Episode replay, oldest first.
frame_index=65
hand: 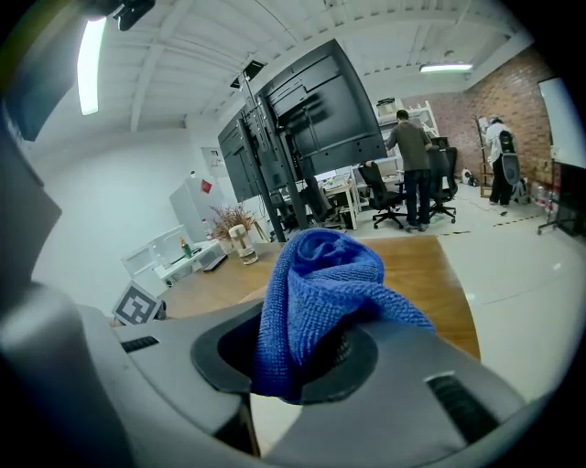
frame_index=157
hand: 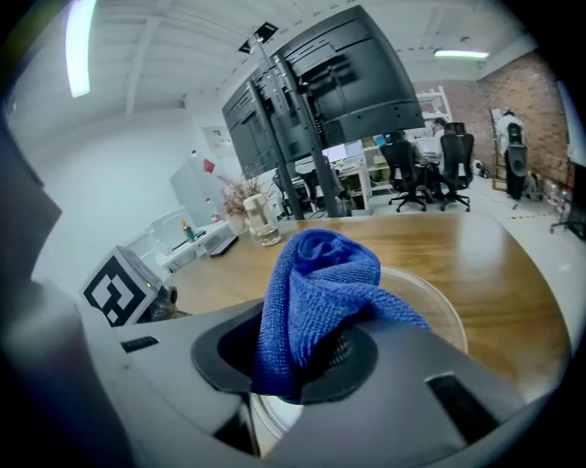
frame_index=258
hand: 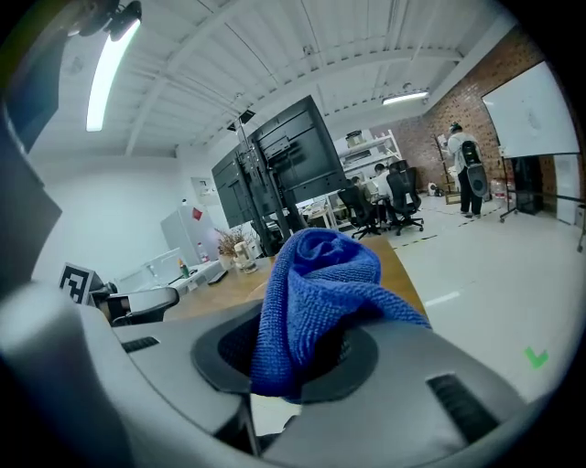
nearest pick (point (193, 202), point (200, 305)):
point (200, 305)
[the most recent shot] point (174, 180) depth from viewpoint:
1.8 meters
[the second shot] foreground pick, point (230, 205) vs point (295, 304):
point (295, 304)
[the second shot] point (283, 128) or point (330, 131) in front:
point (330, 131)
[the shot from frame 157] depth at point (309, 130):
0.5 meters
